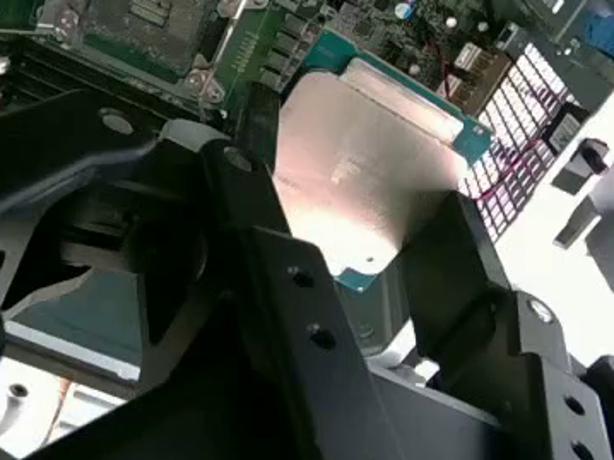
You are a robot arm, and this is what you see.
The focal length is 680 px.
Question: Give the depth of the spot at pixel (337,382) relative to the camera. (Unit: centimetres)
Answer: 7.3 cm.

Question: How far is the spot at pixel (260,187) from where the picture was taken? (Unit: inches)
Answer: 4.2 in, roughly.

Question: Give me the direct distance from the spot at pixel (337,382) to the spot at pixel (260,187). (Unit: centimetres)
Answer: Estimated: 4.1 cm.

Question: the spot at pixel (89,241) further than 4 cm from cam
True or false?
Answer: True

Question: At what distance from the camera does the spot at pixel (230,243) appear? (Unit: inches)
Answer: The depth is 3.6 in.

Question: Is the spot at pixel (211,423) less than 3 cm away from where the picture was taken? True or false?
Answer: False

